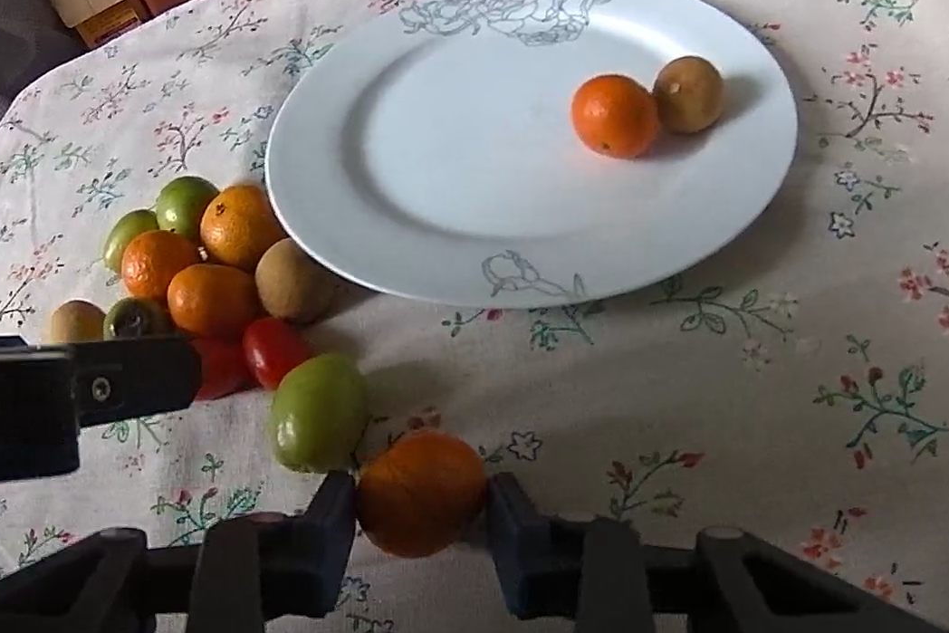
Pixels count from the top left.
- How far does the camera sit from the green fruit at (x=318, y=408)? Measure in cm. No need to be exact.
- about 19 cm
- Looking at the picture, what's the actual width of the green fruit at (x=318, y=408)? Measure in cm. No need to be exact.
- about 3 cm
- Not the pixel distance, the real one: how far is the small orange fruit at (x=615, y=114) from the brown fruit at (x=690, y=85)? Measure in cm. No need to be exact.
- about 3 cm
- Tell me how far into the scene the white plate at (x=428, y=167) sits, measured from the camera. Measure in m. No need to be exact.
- about 0.25 m
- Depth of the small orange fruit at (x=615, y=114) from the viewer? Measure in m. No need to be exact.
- about 0.21 m
